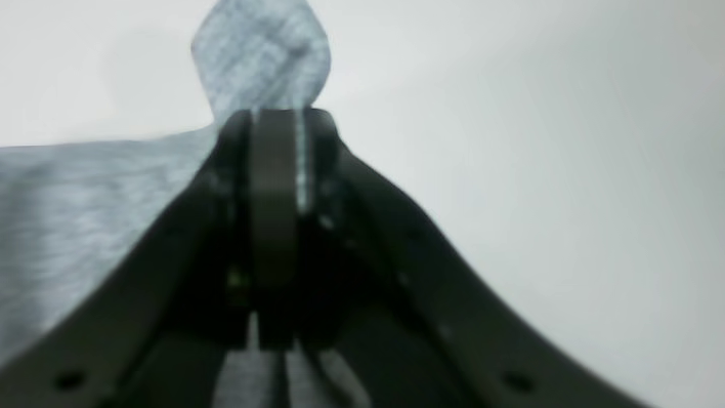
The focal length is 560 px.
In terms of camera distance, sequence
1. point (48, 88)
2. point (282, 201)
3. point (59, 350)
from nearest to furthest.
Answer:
1. point (59, 350)
2. point (282, 201)
3. point (48, 88)

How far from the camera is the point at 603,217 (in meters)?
0.179

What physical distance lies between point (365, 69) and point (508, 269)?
0.248ft

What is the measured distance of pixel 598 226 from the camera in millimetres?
179

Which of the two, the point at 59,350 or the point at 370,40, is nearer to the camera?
the point at 59,350

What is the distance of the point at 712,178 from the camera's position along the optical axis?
7.13 inches

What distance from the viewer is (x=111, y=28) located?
0.166m

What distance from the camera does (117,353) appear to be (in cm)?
6.1

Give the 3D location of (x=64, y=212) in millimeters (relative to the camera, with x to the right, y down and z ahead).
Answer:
(-85, 2, 154)

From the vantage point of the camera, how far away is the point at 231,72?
0.545ft

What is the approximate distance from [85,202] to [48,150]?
0.023 metres

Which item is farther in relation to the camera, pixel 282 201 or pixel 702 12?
pixel 702 12

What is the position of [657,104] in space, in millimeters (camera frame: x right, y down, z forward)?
(91, -31, 179)

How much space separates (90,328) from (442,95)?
133 millimetres

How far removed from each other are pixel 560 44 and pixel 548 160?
36mm

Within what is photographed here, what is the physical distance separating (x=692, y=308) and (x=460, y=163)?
85 millimetres

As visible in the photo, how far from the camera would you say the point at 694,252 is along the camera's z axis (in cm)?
18.1

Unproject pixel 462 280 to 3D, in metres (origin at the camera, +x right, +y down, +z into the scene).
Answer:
(0.013, 0.010, 0.075)

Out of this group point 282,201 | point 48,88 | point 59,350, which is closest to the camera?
point 59,350

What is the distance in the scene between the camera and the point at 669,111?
180mm

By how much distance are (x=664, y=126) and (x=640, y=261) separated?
0.139ft

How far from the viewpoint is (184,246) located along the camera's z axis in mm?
80
